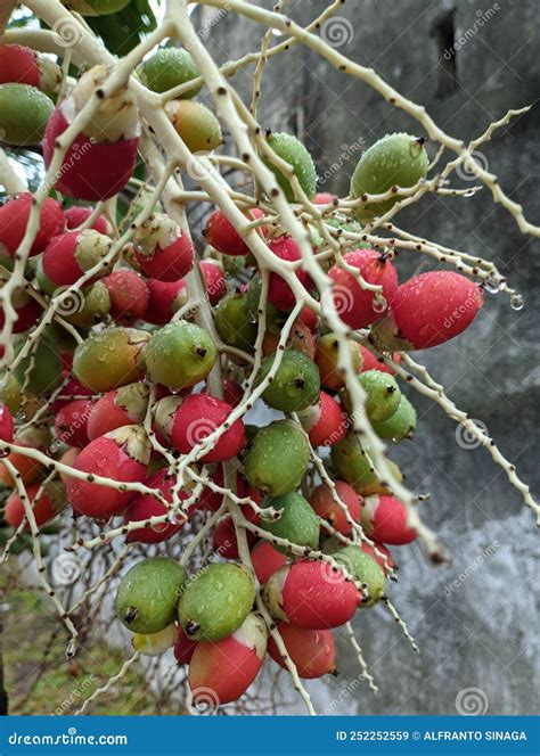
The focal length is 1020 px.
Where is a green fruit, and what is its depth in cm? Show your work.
Location: (389, 171)
Endpoints: (357, 215), (417, 138)
Size in the image = sqrt((417 - 357)**2 + (215 - 138)**2) = 98 px
Physical size ~ 2.8 cm
Depth = focal length * physical size / size in the image = 1020 * 2.8 / 98 = 29.1 cm
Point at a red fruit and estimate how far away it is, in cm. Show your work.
Location: (97, 140)
Endpoints: (89, 200), (103, 66)
Size in the image = sqrt((103 - 89)**2 + (200 - 66)**2) = 135 px
Physical size ~ 3.1 cm
Depth = focal length * physical size / size in the image = 1020 * 3.1 / 135 = 23.4 cm
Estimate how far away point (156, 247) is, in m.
0.276
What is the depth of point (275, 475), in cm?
26.9
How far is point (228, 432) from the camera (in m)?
0.268
